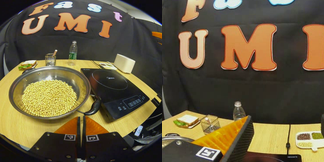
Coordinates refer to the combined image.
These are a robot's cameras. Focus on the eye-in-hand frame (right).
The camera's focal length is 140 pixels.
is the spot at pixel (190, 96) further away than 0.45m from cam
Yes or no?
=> Yes
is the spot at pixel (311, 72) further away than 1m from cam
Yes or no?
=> No
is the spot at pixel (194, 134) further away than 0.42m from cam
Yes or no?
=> Yes
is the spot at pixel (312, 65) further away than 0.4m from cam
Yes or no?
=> Yes
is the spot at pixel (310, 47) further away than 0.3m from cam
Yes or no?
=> Yes
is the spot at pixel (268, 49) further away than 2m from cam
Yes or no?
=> No
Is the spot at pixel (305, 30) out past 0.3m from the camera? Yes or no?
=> Yes
